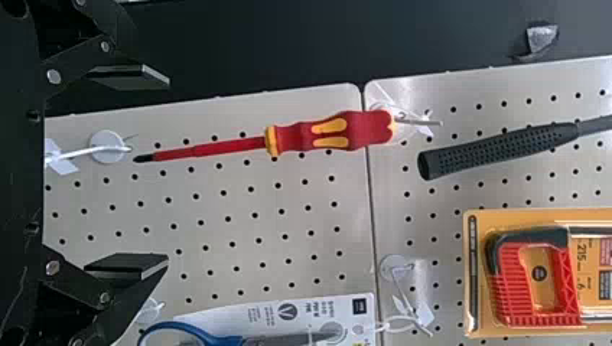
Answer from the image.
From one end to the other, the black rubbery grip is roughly 138 mm.
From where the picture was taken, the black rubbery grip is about 261 mm away.
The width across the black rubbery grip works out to 21 mm.
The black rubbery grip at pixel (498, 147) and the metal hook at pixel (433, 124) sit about 71 mm from each other.
